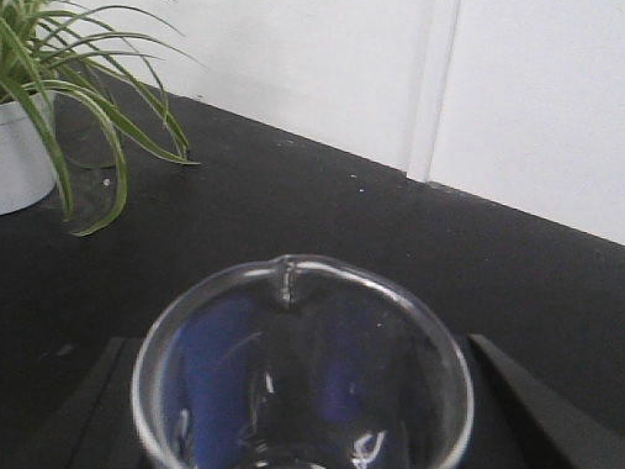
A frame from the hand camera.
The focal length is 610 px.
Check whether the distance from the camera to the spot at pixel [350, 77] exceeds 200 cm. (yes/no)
no
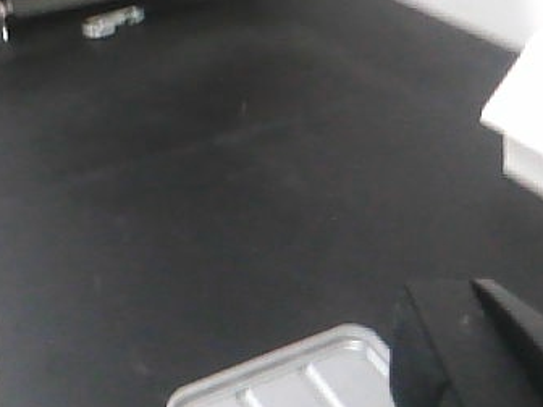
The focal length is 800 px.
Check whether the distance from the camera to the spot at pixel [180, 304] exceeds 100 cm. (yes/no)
no
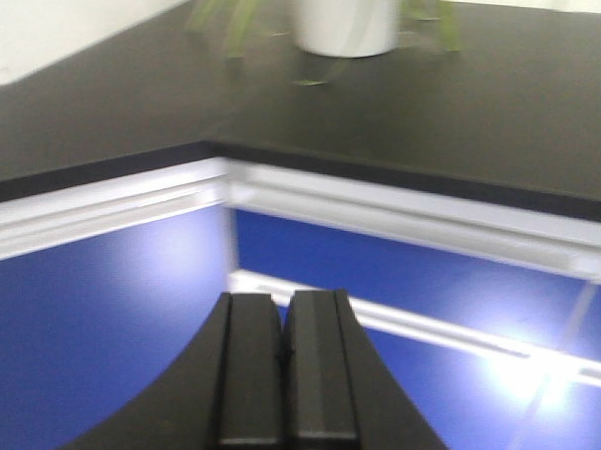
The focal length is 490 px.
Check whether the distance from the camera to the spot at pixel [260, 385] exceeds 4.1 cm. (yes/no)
yes
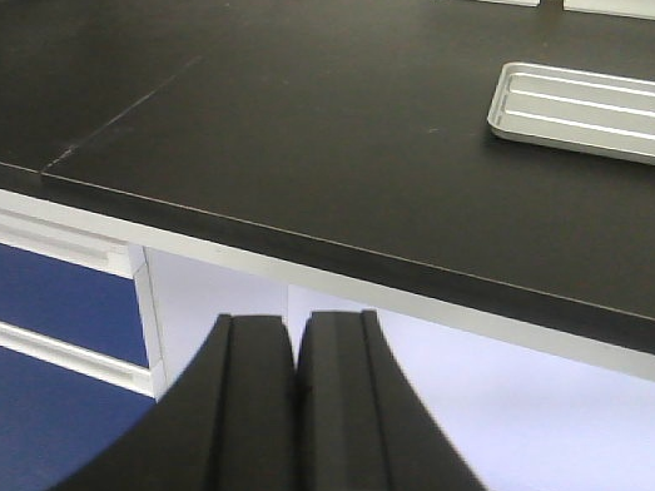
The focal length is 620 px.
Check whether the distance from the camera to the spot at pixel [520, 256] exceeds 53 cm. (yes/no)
no
